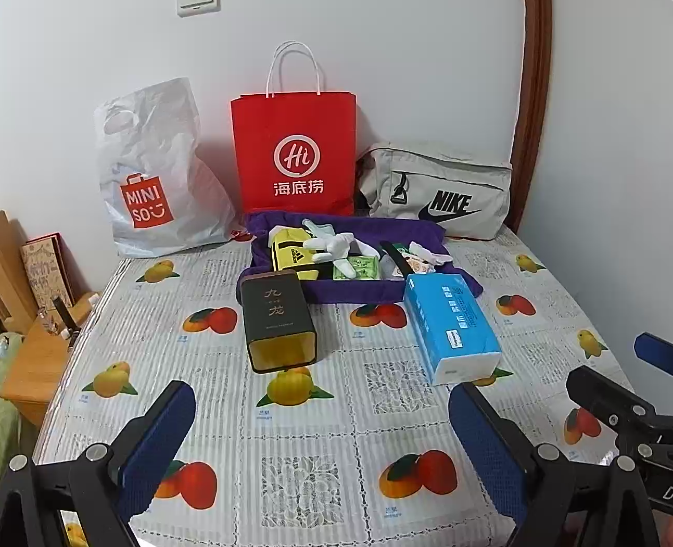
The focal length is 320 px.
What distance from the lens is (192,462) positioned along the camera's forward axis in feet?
0.876

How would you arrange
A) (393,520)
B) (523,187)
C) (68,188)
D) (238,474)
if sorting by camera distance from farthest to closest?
1. (523,187)
2. (68,188)
3. (238,474)
4. (393,520)

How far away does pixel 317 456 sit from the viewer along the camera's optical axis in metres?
0.289

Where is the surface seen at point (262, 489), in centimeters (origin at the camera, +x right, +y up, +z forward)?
(-7.1, -21.0, 25.4)

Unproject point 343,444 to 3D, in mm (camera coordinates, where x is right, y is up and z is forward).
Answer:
(9, -178, 301)

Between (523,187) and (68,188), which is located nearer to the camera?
(68,188)

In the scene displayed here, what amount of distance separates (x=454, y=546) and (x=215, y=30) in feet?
2.909

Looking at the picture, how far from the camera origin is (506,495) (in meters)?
0.062

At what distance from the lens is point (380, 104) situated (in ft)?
2.137

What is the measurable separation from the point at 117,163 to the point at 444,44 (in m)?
0.726

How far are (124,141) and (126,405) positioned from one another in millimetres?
397

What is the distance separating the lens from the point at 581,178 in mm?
584

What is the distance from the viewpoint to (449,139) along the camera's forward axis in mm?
726

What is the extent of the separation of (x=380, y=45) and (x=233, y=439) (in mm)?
761

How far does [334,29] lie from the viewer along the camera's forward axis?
53.3cm

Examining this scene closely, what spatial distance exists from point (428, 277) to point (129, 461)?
1.414 ft

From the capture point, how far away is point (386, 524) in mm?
229

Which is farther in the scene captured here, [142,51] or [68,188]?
[68,188]

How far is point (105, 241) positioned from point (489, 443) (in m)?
0.903

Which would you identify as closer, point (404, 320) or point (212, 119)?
point (404, 320)

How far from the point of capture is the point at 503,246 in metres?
0.657

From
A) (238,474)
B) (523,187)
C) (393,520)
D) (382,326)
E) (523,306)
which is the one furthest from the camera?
(523,187)

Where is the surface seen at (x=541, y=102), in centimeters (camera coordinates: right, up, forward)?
(54.5, 46.1, 62.9)
